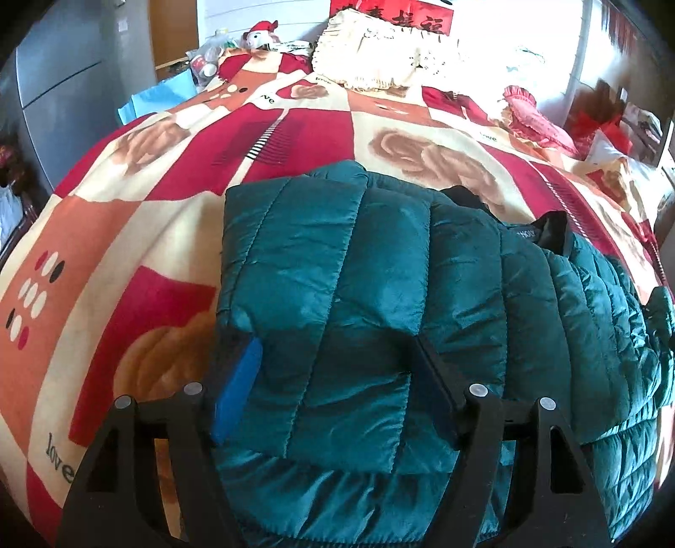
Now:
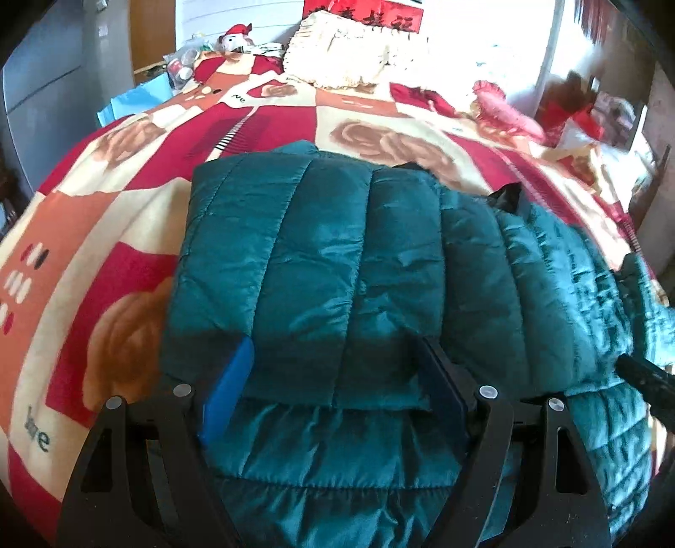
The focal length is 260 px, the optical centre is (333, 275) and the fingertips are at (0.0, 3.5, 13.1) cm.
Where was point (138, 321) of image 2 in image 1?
[169, 359]
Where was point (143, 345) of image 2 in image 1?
[175, 386]
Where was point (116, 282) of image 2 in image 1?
[141, 310]
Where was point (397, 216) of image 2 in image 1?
[462, 271]
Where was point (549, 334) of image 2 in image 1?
[593, 387]
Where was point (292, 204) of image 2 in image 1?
[349, 254]
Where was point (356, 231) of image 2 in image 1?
[421, 292]
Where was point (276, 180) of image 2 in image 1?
[328, 219]
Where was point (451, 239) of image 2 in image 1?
[512, 291]
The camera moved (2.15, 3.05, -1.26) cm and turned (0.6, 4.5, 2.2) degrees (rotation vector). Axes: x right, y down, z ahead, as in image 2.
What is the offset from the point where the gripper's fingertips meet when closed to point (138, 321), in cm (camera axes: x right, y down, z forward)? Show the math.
Same point in image 1: (169, 359)
Lens distortion: too large to triangulate
Depth ~ 14.7 cm
Right of the camera ~ -14.1 cm
Down from the camera ~ 3.3 cm
Offset = (right, down, depth) - fingertips = (-14.1, 3.3, 14.7) - (0.0, 3.5, 13.1) = (-14.1, -0.2, 1.6) cm
Between the fingers? no
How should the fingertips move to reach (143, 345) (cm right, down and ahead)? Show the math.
Same point in image 1: (175, 386)
Lens distortion: too large to triangulate
Depth ~ 13.7 cm
Right of the camera ~ -12.9 cm
Down from the camera ~ 4.7 cm
Offset = (right, down, depth) - fingertips = (-12.9, 4.7, 13.7) - (0.0, 3.5, 13.1) = (-12.9, 1.2, 0.6) cm
Between the fingers? no
